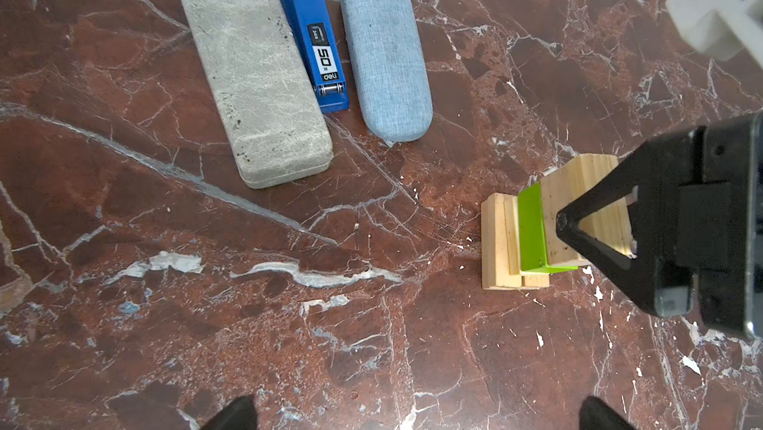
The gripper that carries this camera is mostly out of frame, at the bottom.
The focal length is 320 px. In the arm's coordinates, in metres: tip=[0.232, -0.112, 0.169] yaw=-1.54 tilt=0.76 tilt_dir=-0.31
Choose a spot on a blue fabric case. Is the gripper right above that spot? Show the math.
Blue fabric case: pixel (380, 23)
Spot straight below the gripper: (354, 358)
Error right in the image ≈ 0.007 m
Error up in the image ≈ 0.249 m
Image right, in the arm's axes = (cos(yaw), sin(yaw)) = (cos(-1.54), sin(-1.54)) = (0.031, -1.000)
Image up, in the arm's axes = (-sin(yaw), cos(yaw)) = (1.000, 0.031)
Move = error right × image right + error up × image up = 0.007 × (0.031, -1.000) + 0.249 × (1.000, 0.031) = (0.249, 0.001) m
Target = tip + move = (0.232, -0.112) + (0.249, 0.001) = (0.481, -0.111) m
Length of the move = √(0.249² + 0.001²) = 0.249 m
Lined up (within 0.02 m)? 0.249 ≥ 0.02, so no
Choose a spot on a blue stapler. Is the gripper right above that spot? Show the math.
Blue stapler: pixel (317, 43)
Spot straight below the gripper: (354, 358)
Error right in the image ≈ -0.041 m
Error up in the image ≈ 0.217 m
Image right, in the arm's axes = (cos(yaw), sin(yaw)) = (cos(-1.54), sin(-1.54)) = (0.031, -1.000)
Image up, in the arm's axes = (-sin(yaw), cos(yaw)) = (1.000, 0.031)
Move = error right × image right + error up × image up = -0.041 × (0.031, -1.000) + 0.217 × (1.000, 0.031) = (0.216, 0.048) m
Target = tip + move = (0.232, -0.112) + (0.216, 0.048) = (0.448, -0.064) m
Length of the move = √(0.216² + 0.048²) = 0.221 m
Lined up (within 0.02 m)? 0.221 ≥ 0.02, so no
